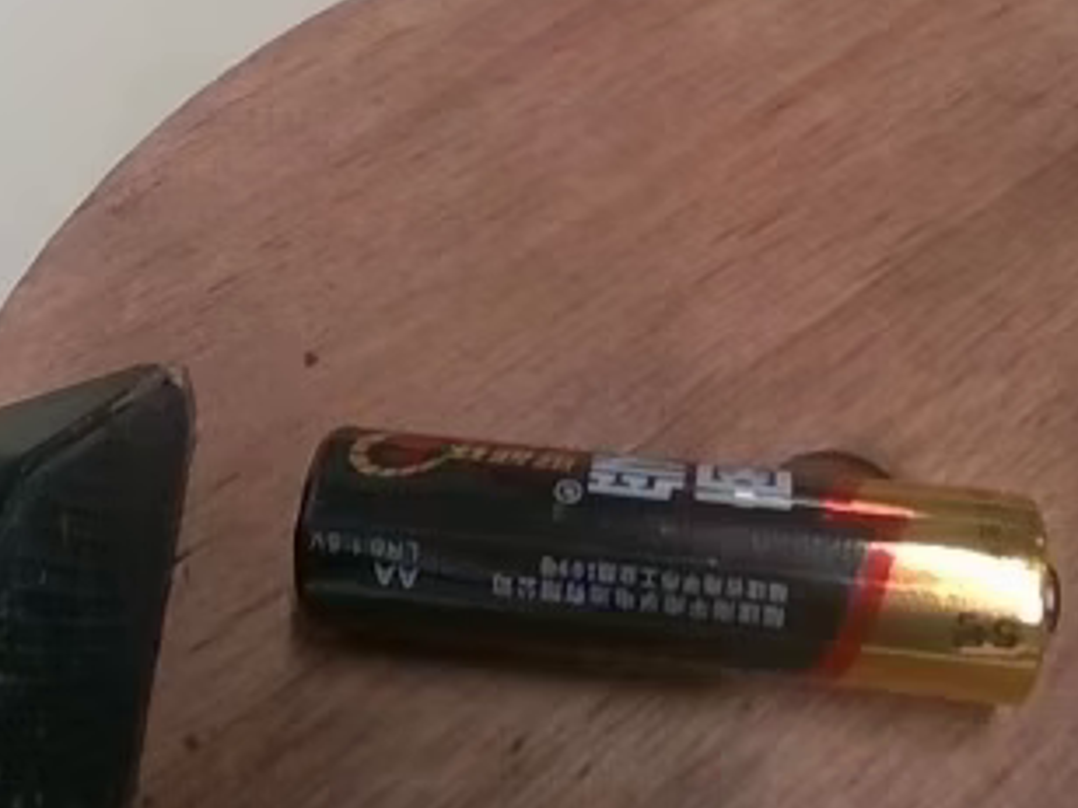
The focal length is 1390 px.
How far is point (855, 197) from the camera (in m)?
0.11
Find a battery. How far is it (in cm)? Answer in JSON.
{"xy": [677, 561], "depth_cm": 8.7}
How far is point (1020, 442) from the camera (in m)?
0.10
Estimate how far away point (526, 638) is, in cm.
9.0
